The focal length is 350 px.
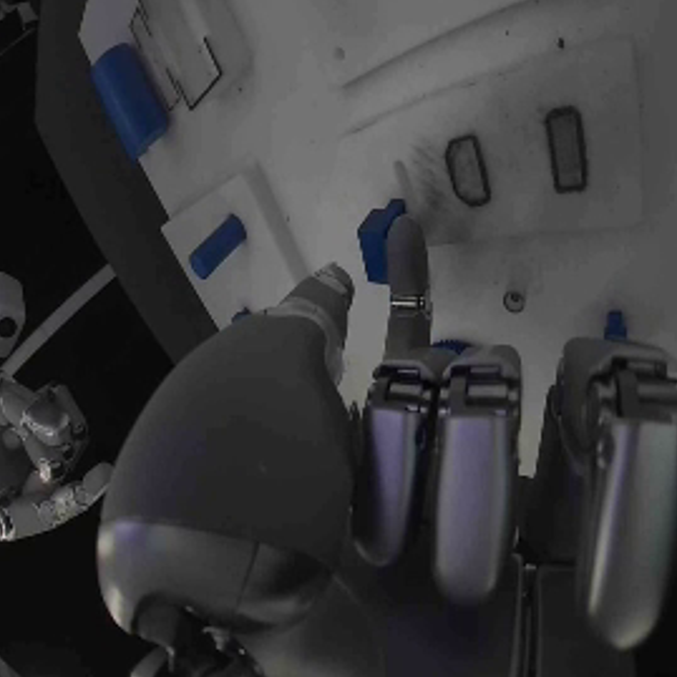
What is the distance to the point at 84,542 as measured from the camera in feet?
3.629

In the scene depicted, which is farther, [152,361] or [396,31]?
[152,361]

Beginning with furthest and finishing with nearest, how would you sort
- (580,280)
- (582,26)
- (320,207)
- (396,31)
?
(320,207)
(580,280)
(396,31)
(582,26)

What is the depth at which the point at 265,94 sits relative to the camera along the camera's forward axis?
158mm

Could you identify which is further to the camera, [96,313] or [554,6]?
[96,313]

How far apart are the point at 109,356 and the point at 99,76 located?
144.7 centimetres

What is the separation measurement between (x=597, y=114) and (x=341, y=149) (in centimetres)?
10.5

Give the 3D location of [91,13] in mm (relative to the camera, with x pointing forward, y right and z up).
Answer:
(185, -205, 210)

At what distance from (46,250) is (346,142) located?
5.276 ft

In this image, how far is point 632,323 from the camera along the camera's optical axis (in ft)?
0.380

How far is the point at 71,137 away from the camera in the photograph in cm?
36.5

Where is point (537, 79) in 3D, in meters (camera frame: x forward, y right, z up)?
(0.085, 0.064, 0.066)

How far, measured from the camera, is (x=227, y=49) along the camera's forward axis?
0.138 m

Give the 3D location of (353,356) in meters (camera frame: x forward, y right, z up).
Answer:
(0.256, 0.011, -0.011)

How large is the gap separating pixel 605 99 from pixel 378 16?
0.081m

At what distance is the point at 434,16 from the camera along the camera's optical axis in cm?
9.1

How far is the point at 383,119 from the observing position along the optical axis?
0.126m

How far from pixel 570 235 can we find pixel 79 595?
1743 mm

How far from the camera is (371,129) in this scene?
0.131 meters

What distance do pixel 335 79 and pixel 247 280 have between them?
15.0 centimetres

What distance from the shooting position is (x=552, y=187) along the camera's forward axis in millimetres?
103

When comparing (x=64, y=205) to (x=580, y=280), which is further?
(x=64, y=205)

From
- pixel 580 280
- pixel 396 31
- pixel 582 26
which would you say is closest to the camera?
pixel 582 26
